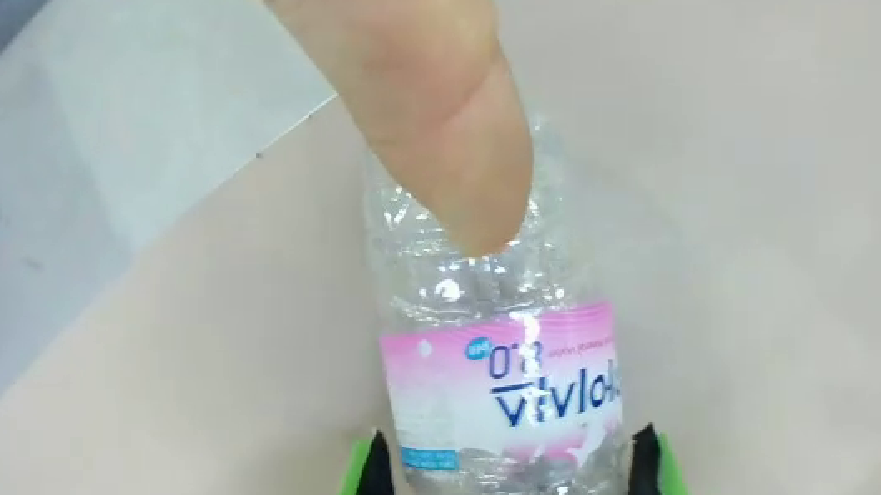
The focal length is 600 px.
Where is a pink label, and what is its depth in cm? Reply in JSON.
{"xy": [522, 387], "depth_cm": 12.2}
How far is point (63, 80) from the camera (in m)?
1.10
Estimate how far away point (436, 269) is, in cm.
13.0
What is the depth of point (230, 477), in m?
0.18
